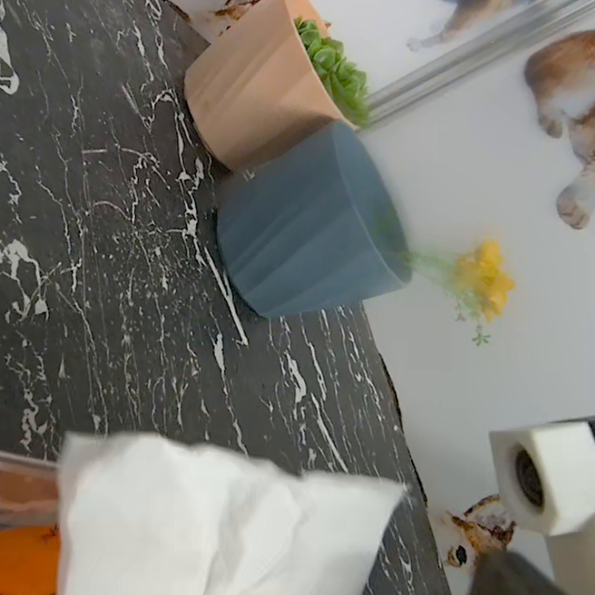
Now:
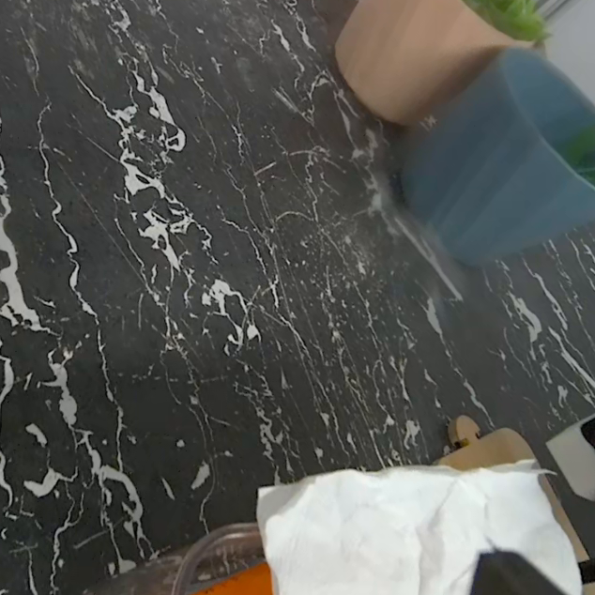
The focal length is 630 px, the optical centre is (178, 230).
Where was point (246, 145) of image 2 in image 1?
[80, 121]
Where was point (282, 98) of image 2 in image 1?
[127, 95]
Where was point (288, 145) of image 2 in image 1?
[122, 140]
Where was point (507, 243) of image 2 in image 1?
[298, 300]
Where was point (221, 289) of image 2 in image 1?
[17, 251]
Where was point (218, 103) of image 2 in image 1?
[62, 69]
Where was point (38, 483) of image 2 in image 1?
out of view
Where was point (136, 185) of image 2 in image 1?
out of view
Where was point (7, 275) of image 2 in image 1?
out of view
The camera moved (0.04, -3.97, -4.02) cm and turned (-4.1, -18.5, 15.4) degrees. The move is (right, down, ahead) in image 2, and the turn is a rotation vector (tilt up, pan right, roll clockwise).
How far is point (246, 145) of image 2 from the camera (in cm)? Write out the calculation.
Match in image 1: (80, 121)
Lens distortion: small, but non-square pixels can throw off triangulation
Depth by eye ≈ 46.5 cm
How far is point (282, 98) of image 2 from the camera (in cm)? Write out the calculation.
Match in image 1: (127, 95)
Lens distortion: small, but non-square pixels can throw off triangulation
Depth by eye ≈ 52.1 cm
